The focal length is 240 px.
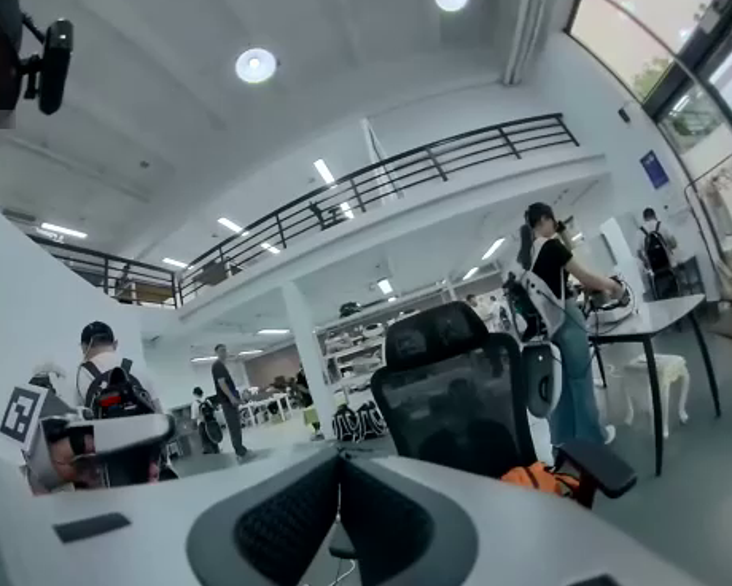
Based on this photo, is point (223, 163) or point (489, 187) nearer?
point (489, 187)

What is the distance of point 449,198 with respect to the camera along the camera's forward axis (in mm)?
3121

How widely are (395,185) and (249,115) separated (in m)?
3.171

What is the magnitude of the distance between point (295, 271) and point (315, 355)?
4.050 feet

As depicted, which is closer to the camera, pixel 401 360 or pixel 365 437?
pixel 401 360

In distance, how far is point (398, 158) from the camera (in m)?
3.495

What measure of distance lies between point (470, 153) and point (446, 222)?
1.220 metres

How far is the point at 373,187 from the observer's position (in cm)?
357.3

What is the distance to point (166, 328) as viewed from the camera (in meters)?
3.476

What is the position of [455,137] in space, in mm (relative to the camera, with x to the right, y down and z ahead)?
(1398, -2388, 3383)

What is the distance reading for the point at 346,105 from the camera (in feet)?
13.124

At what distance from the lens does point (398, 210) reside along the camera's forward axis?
10.266 ft

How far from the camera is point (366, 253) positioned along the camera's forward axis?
3.475 metres

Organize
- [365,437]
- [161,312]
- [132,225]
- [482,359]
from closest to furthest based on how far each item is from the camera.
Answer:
[482,359] < [365,437] < [161,312] < [132,225]

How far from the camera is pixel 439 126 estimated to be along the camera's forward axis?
12.040ft

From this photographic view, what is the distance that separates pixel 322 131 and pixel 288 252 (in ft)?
8.574

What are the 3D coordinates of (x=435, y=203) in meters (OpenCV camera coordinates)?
(0.921, -1.197, 3.136)

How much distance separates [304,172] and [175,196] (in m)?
3.093

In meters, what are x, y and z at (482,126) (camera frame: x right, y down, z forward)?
(1.948, -2.759, 3.498)

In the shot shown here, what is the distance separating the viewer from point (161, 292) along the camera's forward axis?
3864 mm

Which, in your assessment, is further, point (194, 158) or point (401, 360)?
point (194, 158)

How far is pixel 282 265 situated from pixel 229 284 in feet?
3.227

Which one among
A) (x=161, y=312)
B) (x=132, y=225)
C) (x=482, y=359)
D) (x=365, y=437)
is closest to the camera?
(x=482, y=359)
